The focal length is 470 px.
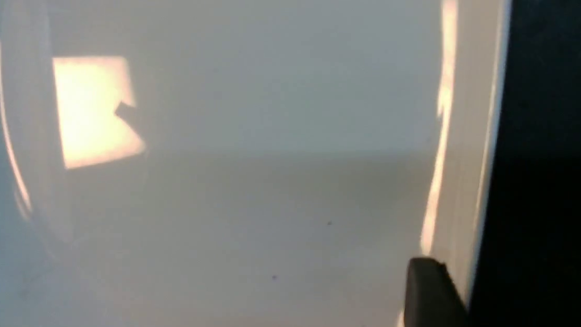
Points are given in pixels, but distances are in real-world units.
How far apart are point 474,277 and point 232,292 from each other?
0.100 metres

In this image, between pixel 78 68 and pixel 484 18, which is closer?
pixel 484 18

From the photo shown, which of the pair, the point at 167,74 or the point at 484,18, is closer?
the point at 484,18

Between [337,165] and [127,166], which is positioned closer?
[337,165]

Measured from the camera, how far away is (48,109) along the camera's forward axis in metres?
0.227

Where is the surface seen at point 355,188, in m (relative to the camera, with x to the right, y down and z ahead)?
(0.023, 0.009, 0.168)

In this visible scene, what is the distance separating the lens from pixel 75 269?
0.241 m

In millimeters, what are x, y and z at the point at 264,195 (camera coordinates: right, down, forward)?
(-10, 13, 186)

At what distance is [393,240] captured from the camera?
16.5cm

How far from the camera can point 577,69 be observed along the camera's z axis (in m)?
0.128

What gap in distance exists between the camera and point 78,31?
212 millimetres

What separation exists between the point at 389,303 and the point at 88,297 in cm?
15.3

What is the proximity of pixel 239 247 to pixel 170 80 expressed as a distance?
74 millimetres

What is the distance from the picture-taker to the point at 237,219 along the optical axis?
19.4 cm

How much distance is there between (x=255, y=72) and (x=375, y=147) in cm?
5.4

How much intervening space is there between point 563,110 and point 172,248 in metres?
0.161

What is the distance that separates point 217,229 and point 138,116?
0.059 m

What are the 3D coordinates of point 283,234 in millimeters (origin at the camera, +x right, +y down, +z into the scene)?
(-3, 28, 186)

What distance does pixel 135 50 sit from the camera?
0.200 metres

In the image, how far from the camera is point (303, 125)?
0.173 metres

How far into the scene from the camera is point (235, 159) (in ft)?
0.621
